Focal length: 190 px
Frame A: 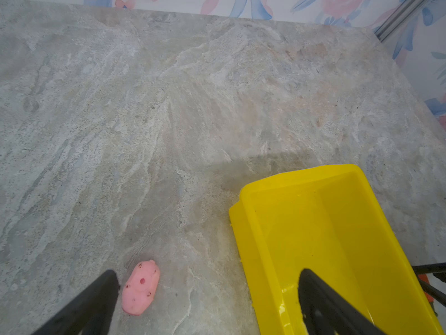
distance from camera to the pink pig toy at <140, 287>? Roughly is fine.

About 174 mm from the camera.

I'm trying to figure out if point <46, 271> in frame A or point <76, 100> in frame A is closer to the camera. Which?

Should be point <46, 271> in frame A.

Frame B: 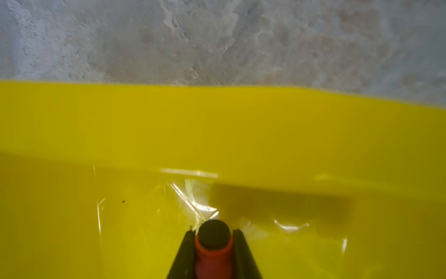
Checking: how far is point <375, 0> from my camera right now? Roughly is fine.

The depth is 85 mm.

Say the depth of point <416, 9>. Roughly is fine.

The depth is 83 mm.

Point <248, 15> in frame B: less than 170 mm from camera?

yes

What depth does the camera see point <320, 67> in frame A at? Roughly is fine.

About 447 mm from the camera.

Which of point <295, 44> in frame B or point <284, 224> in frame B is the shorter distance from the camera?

I'd say point <295, 44> in frame B.

